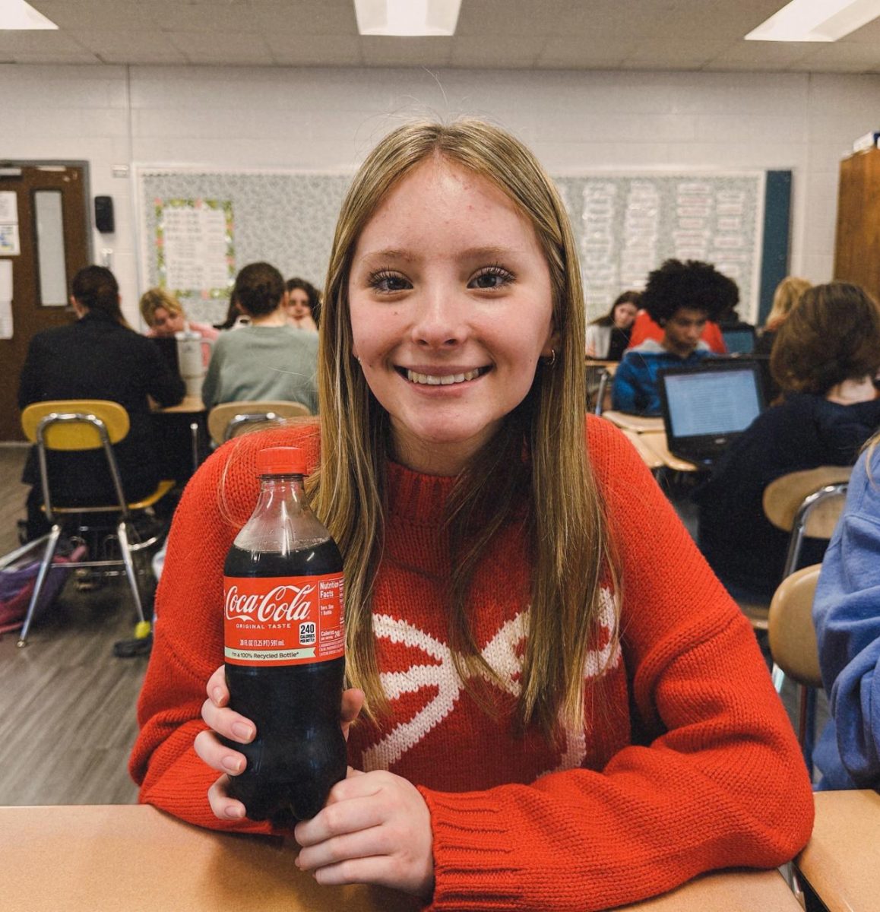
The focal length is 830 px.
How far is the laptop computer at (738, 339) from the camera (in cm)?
528.5
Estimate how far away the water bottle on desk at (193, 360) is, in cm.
427.7
